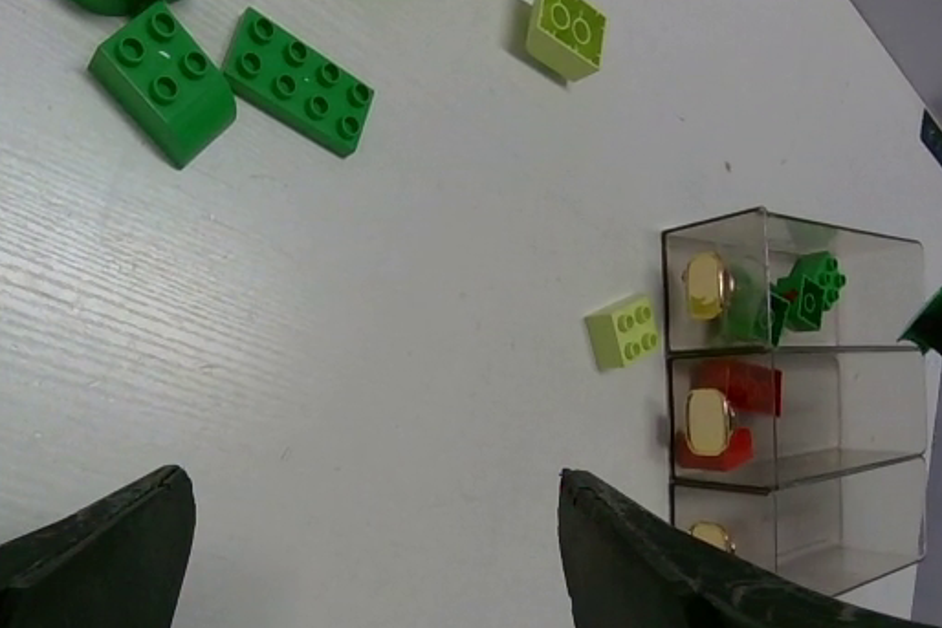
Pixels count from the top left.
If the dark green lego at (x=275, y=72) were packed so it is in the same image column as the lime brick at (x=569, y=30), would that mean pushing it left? no
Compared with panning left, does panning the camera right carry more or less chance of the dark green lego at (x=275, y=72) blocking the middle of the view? less
